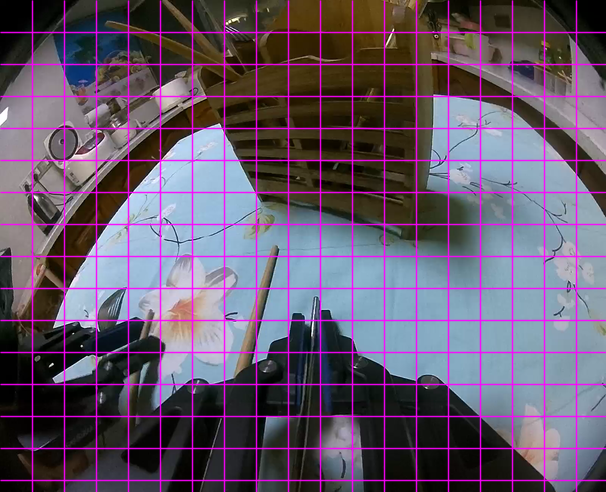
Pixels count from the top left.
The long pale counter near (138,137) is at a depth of 86 centimeters.
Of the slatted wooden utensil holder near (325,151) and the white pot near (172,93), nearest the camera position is the slatted wooden utensil holder.
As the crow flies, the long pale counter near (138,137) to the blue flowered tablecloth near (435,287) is 139 centimeters.
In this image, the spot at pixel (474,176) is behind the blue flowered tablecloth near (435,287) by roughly 4 centimeters.
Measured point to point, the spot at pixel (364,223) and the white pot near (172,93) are 180 centimeters apart.
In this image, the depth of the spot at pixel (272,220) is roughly 19 centimeters.
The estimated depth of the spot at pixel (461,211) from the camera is 15 centimeters.
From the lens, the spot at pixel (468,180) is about 16 centimeters away.
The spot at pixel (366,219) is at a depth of 17 centimeters.
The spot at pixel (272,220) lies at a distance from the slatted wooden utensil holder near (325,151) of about 8 centimeters.
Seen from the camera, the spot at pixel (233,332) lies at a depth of 14 centimeters.
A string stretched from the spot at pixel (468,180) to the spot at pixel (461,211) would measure 5 centimeters.
